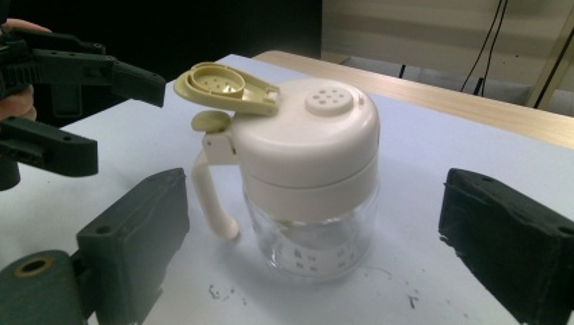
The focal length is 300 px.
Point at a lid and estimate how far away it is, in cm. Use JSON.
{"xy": [305, 146], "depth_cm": 13.0}
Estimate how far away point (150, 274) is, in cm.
7.0
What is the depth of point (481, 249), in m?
0.076
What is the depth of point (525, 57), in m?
1.139
